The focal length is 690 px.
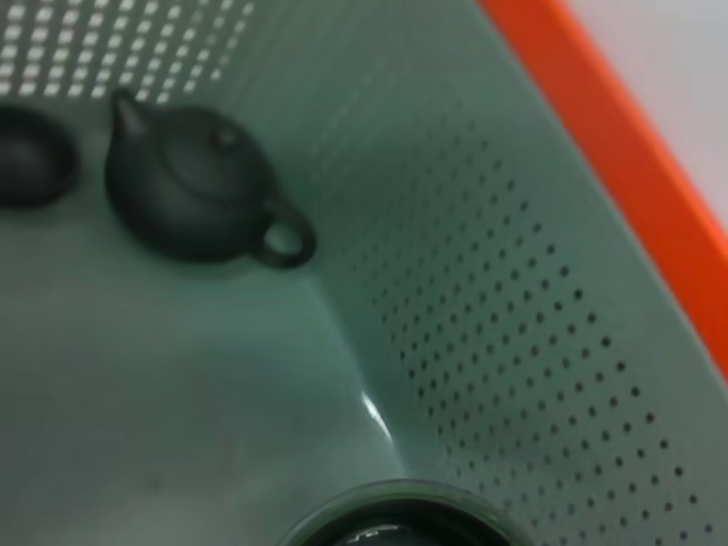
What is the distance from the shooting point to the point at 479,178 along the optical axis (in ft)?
0.942

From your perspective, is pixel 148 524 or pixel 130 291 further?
pixel 130 291

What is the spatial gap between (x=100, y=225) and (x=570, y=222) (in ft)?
0.691

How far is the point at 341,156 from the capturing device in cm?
34.4

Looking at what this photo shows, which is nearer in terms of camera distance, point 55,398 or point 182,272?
point 55,398

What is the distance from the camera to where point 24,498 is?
0.255m

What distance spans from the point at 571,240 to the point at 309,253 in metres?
0.151

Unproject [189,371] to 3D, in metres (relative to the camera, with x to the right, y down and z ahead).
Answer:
(-0.083, 0.043, 0.316)

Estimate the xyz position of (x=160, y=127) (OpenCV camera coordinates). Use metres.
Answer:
(-0.097, -0.069, 0.320)

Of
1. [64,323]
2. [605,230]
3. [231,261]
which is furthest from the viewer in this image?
[231,261]

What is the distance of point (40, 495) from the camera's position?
0.849 feet

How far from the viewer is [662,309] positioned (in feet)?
0.790

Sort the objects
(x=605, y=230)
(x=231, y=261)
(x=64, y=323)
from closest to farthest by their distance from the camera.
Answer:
(x=605, y=230) → (x=64, y=323) → (x=231, y=261)

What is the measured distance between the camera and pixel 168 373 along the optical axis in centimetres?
31.0

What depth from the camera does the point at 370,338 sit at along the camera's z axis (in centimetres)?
35.7

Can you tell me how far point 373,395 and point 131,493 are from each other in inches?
5.07

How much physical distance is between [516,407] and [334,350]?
4.28 inches

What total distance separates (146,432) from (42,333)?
59mm

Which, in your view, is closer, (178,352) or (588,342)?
(588,342)

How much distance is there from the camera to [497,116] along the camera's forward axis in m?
0.275

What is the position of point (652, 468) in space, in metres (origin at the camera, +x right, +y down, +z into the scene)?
(0.103, 0.070, 0.253)

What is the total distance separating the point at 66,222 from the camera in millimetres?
316

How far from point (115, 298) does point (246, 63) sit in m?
0.132
